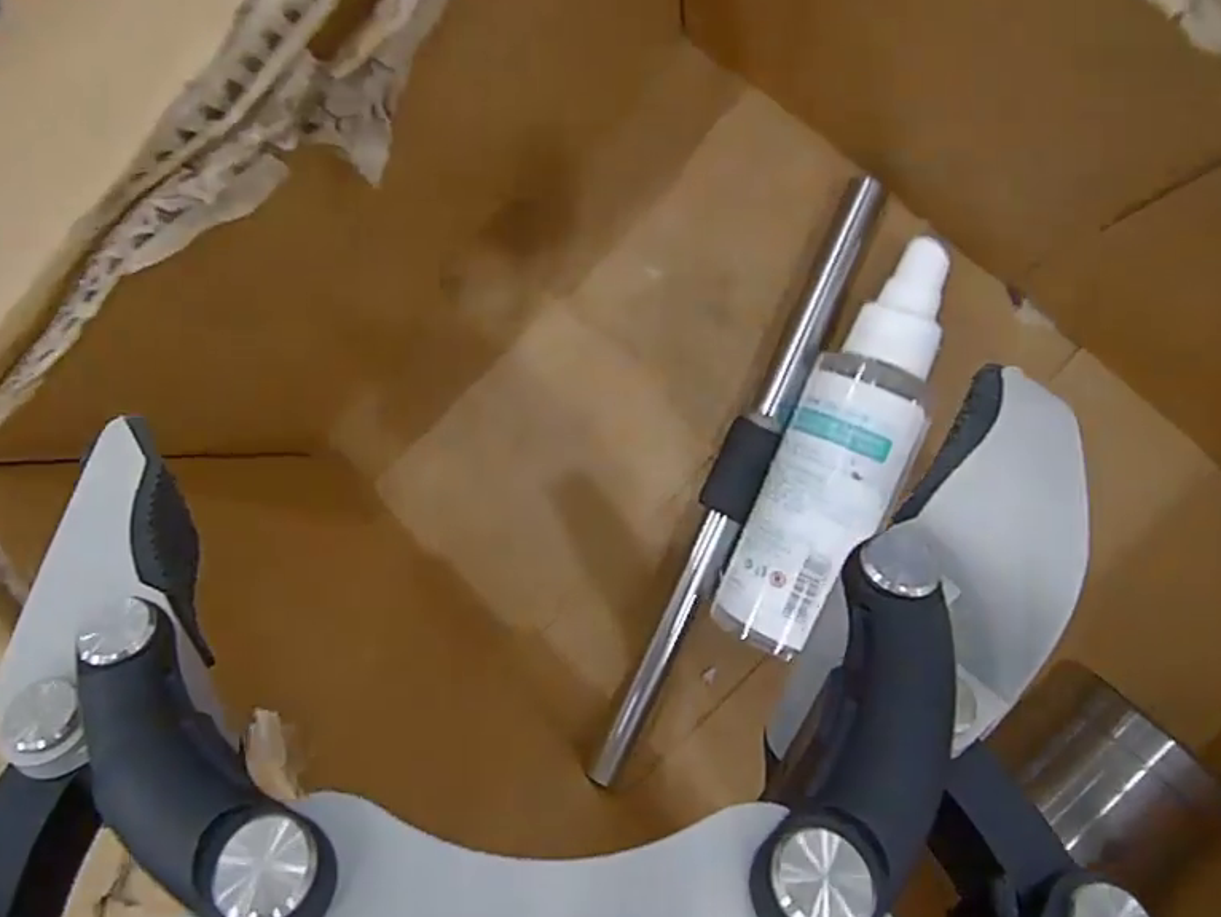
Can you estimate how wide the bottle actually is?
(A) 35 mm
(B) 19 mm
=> (A) 35 mm
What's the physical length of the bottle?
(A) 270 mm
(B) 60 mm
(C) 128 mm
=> (C) 128 mm
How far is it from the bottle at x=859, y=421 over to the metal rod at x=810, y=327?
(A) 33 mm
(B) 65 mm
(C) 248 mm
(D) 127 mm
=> (B) 65 mm
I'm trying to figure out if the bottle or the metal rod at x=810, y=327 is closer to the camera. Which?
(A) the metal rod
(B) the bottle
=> (B) the bottle
